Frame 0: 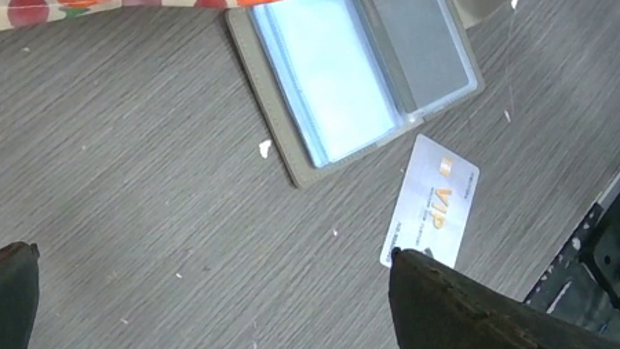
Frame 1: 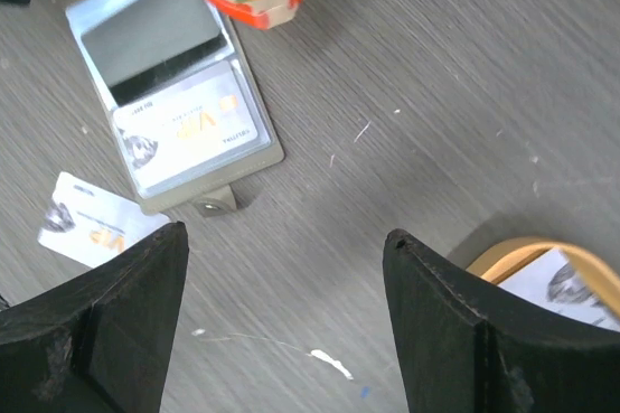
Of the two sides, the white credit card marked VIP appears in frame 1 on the left.
